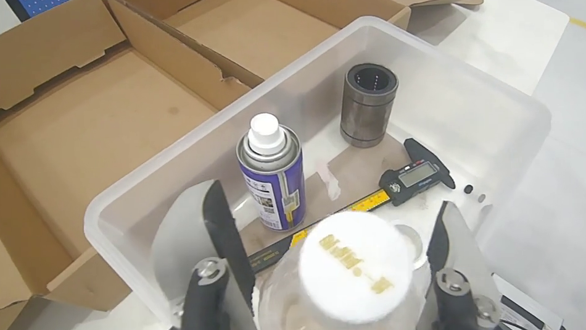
What is the distance between the camera and the black cylinder?
=> About 26.9 centimeters
Would the black cylinder make it through a 2 centimeters-wide passage? (Y/N)
=> N
I'd like the real length of the black cylinder, please.
=> About 8.3 centimeters
So how far away from us is the blue spray can in this picture?
=> About 18.9 centimeters
width of the blue spray can?
=> About 4.0 centimeters
